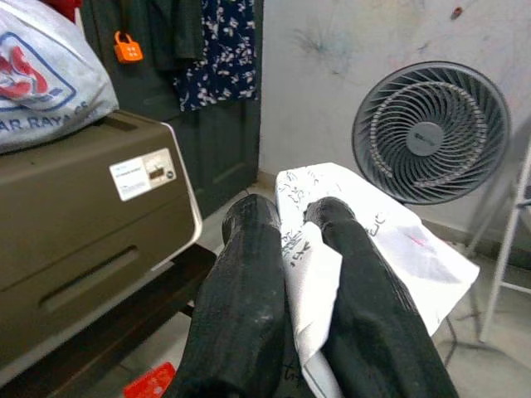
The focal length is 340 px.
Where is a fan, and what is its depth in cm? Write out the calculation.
Position in the image: (430, 132)
Edges: (431, 61), (431, 203)
Size in pixels = 203 - 61 = 142 px
Actual size ≈ 26.8 cm
Depth = focal length * actual size / size in pixels = 340 * 26.8 / 142 = 64.2 cm
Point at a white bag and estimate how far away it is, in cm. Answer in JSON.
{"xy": [56, 87], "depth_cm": 49.1}
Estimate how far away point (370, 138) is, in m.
0.674
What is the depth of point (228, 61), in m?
1.312
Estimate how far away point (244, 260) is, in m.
0.062
